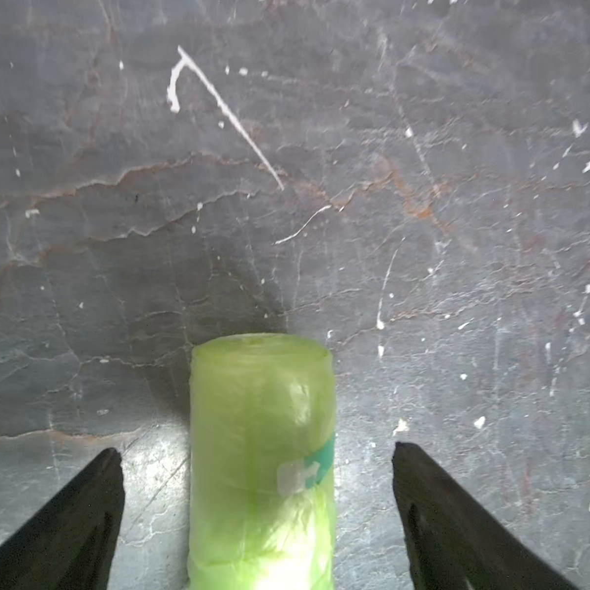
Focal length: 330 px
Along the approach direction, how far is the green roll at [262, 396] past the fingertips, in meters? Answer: around 0.012 meters
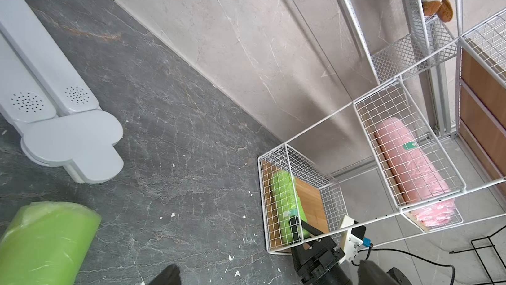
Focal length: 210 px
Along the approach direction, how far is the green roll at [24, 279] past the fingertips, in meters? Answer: around 0.030 meters
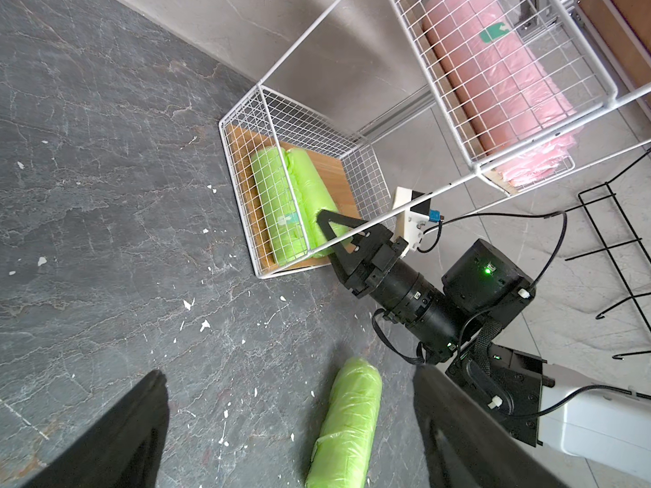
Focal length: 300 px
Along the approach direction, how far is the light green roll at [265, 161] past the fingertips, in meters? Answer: around 0.280 meters
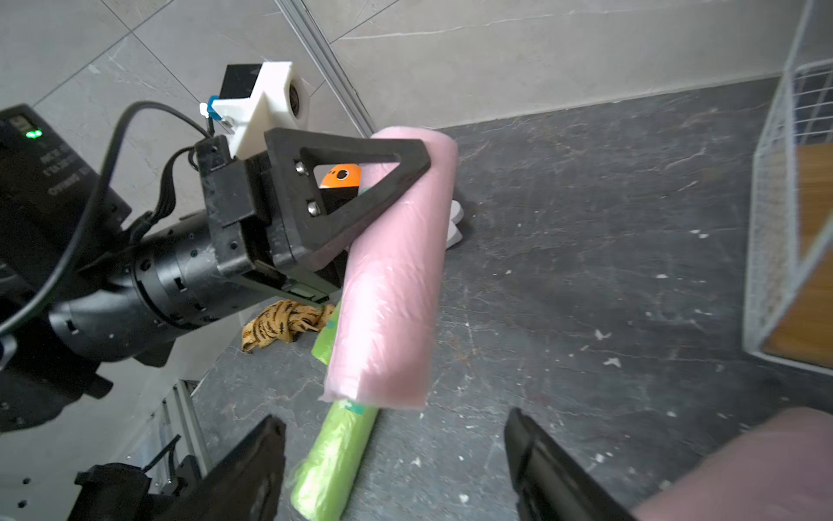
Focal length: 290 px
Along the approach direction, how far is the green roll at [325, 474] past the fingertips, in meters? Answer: around 0.106 meters
